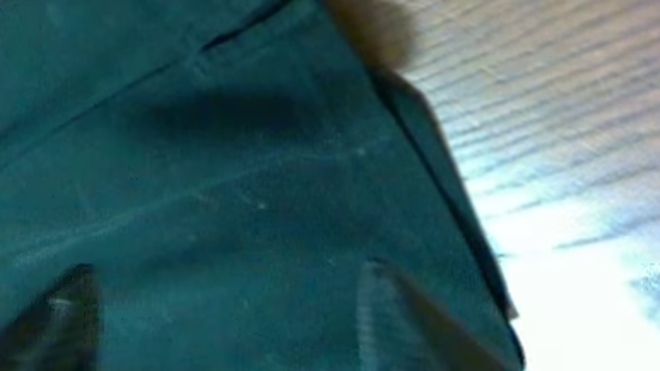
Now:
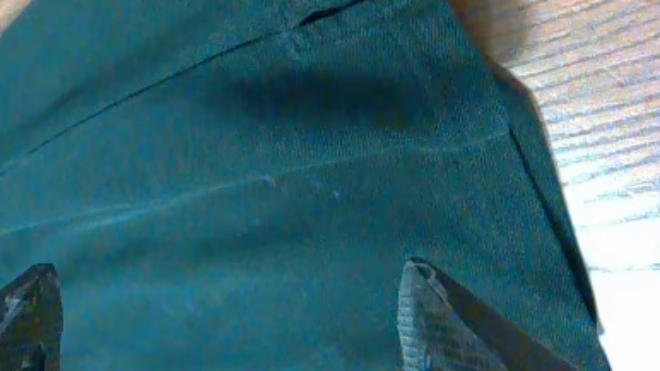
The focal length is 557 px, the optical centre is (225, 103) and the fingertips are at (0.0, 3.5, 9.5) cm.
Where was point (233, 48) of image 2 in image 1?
[147, 76]
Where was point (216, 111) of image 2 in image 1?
[135, 136]
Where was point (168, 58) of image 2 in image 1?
[90, 90]
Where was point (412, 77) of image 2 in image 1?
[305, 90]
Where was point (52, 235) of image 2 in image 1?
[5, 267]
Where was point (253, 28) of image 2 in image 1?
[163, 55]
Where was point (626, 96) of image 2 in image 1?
[506, 92]
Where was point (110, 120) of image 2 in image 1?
[43, 152]
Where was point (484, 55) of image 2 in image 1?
[376, 64]
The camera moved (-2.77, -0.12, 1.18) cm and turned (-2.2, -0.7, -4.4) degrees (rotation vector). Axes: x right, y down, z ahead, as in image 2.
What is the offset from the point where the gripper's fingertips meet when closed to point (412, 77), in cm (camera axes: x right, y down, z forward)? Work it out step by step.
Match in image 1: (305, 90)
Lens distortion: small
Without the rotation = (305, 90) rotated by (2.2, 0.7, 4.4) degrees = (314, 75)
Disparity in x = 314 - 412 = -98 px
Pixels from centre = 314 - 225 = 89 px
Depth = (focal length · move right - pixels from centre · move ahead) / disparity = (557 · (-2.77) - 89 · 1.18) / (-98) = (-1542.89 - 105.02) / (-98) = -1647.91 / (-98) = 16.8 cm
Right of the camera = (x - centre x) · depth / focal length = (412 - 225) · 16.8 / 557 = 5.6 cm
Down from the camera = (y - centre y) · depth / focal length = (77 - 103) · 16.8 / 557 = -0.8 cm
From the fingertips = (right, down, depth) - fingertips = (5.6, -0.8, 16.8) - (0.0, 3.5, 9.5) = (5.6, -4.3, 7.3) cm
Between the fingers? no
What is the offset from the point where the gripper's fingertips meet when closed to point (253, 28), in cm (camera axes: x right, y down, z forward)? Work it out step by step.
Match in image 1: (163, 55)
Lens distortion: small
Without the rotation = (163, 55) rotated by (2.2, 0.7, 4.4) degrees = (174, 29)
Disparity in x = 174 - 253 = -79 px
Pixels from centre = 174 - 225 = -51 px
Depth = (focal length · move right - pixels from centre · move ahead) / disparity = (557 · (-2.77) - (-51) · 1.18) / (-79) = (-1542.89 - (-60.18)) / (-79) = -1482.71 / (-79) = 18.8 cm
Right of the camera = (x - centre x) · depth / focal length = (253 - 225) · 18.8 / 557 = 0.9 cm
Down from the camera = (y - centre y) · depth / focal length = (28 - 103) · 18.8 / 557 = -2.5 cm
From the fingertips = (right, down, depth) - fingertips = (0.9, -2.5, 18.8) - (0.0, 3.5, 9.5) = (0.9, -6.0, 9.3) cm
Between the fingers? no
